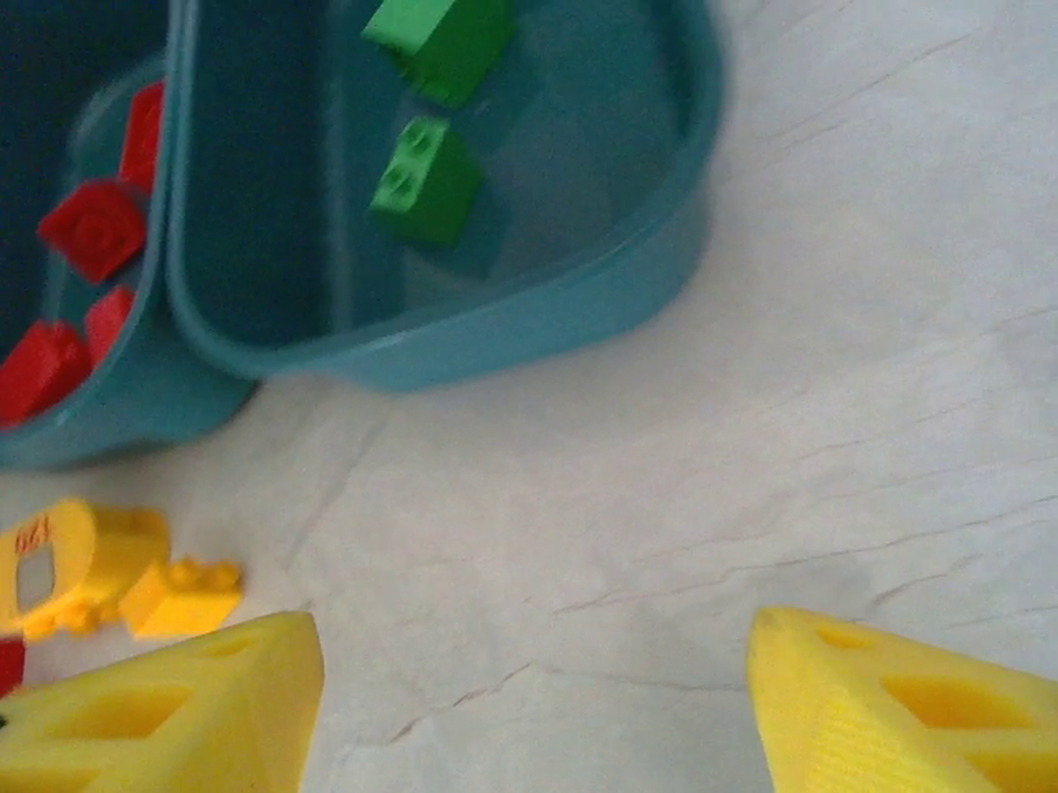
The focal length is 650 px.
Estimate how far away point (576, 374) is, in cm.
20.5
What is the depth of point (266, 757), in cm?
7.6
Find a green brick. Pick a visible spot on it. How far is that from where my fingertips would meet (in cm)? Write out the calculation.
Where the fingertips would meet: pixel (531, 643), depth ≈ 9.3 cm
Green brick: pixel (432, 180), depth ≈ 21.4 cm
Forward = object depth - fingertip depth = 21.4 - 9.3 = 12.1 cm
Right of the fingertips ≈ -3.1 cm
Down from the fingertips ≈ -10.7 cm
Distance = √(forward² + right² + down²) = √(12.1² + (-3.1)² + (-10.7)²) = 16.4 cm
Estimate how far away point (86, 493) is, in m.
0.278
